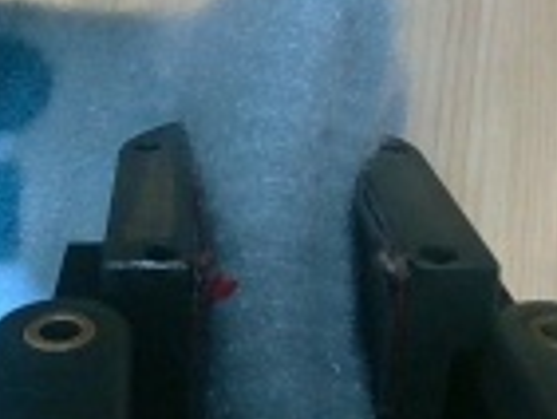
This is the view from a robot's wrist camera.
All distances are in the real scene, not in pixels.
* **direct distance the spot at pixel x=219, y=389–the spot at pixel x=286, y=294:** 0.011 m
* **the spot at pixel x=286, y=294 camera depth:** 0.082 m
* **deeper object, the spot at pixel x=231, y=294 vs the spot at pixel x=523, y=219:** The spot at pixel x=523, y=219
